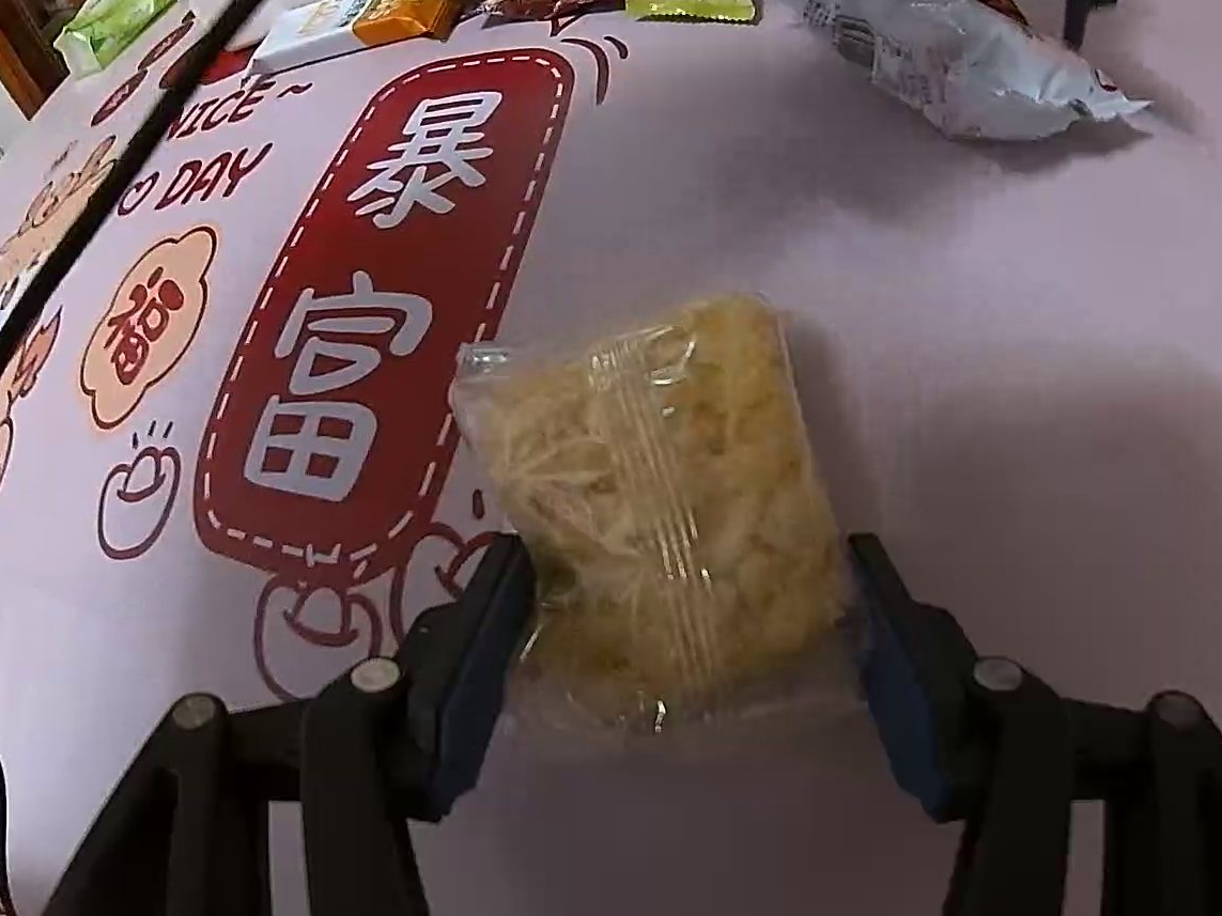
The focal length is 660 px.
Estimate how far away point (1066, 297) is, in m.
0.15
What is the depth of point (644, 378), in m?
0.11
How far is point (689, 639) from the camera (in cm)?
9.7
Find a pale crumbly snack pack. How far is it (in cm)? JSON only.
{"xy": [648, 463], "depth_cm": 10.5}
